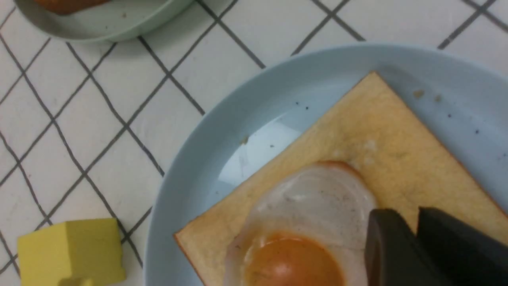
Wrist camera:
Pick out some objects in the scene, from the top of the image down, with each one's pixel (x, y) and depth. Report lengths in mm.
- light green bowl: [114, 20], 227 mm
- light blue plate: [464, 104], 148 mm
- brown food item: [370, 129], 147 mm
- fried egg: [310, 228], 146 mm
- yellow cube: [85, 252], 183 mm

